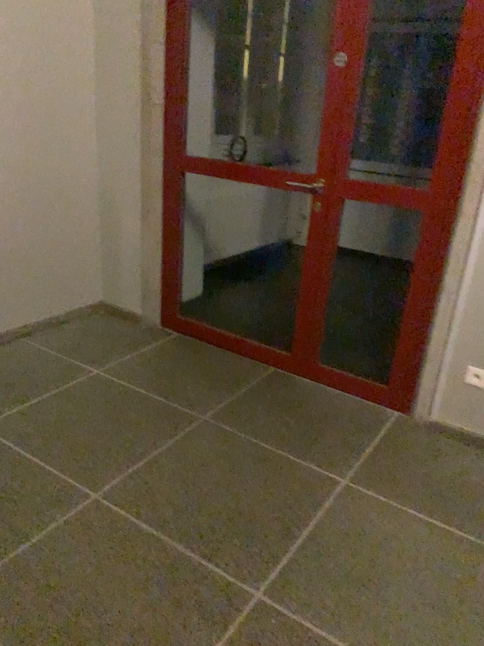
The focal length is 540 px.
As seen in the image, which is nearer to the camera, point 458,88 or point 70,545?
point 70,545

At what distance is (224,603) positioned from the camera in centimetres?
163

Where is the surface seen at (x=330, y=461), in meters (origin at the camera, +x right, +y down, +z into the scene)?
(0.38, 0.62, 2.31)

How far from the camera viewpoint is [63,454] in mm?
2223

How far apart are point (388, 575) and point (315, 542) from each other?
257mm

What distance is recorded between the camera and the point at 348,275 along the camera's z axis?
4816 mm

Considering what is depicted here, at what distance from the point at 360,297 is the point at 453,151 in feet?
7.07

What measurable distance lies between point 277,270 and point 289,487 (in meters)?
2.94

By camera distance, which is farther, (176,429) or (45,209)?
(45,209)

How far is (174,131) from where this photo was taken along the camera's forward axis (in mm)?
2969

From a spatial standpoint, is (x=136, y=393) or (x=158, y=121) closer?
(x=136, y=393)

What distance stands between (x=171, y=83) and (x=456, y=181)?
1.58m

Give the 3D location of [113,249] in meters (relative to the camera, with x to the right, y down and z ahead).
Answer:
(-0.84, -0.43, 3.52)

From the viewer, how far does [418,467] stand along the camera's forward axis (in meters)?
2.32

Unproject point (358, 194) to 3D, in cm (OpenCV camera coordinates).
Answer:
(55, -57, 252)

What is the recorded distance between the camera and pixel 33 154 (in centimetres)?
300

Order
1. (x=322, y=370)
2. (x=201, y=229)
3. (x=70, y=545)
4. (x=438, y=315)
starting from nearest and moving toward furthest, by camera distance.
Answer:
1. (x=70, y=545)
2. (x=438, y=315)
3. (x=322, y=370)
4. (x=201, y=229)

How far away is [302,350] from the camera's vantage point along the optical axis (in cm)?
288

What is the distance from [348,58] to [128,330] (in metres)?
2.00

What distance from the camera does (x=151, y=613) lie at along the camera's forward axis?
62.0 inches

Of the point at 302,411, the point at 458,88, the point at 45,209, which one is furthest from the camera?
the point at 45,209

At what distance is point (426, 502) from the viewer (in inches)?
83.1

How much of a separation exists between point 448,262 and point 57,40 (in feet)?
7.83
